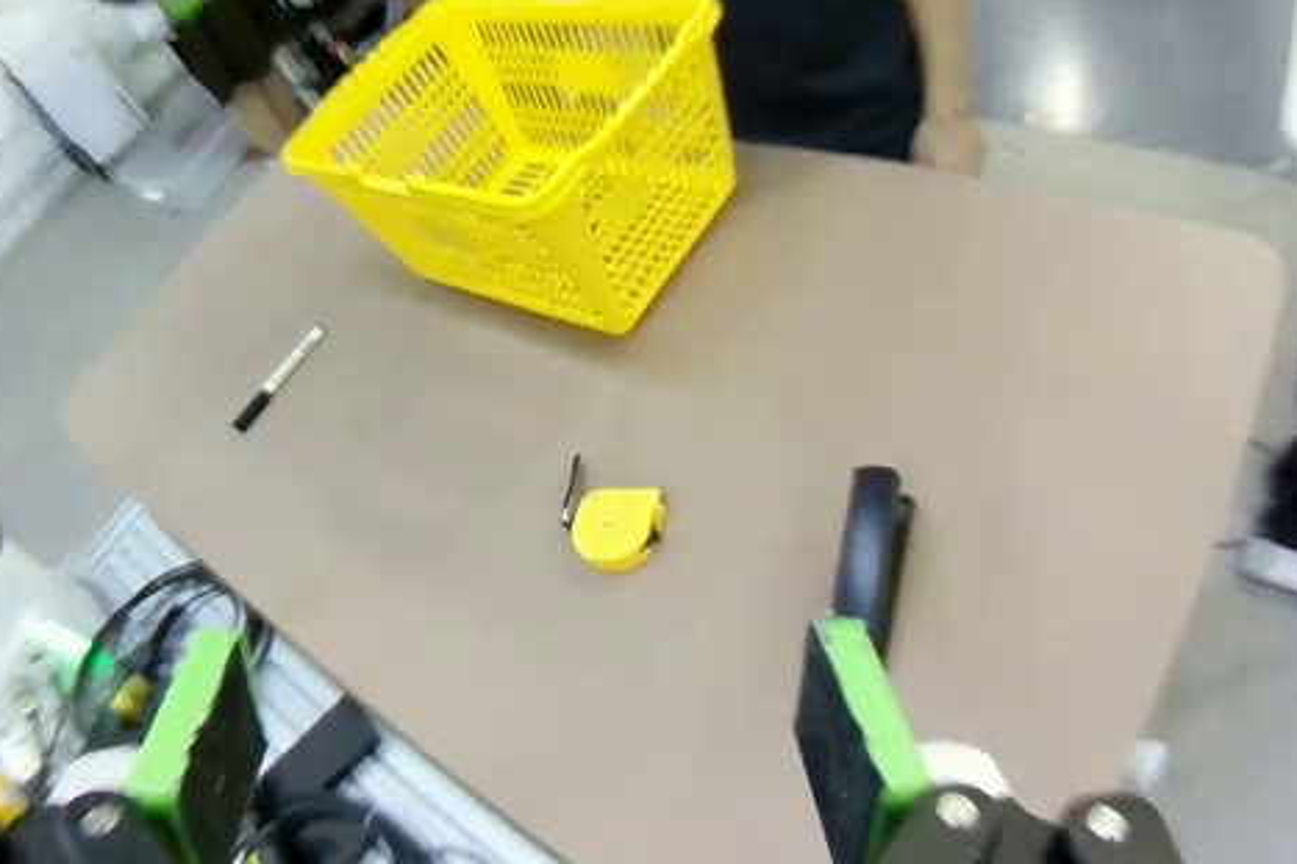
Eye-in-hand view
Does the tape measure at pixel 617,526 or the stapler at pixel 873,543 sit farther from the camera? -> tape measure
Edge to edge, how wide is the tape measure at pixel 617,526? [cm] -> 6.3
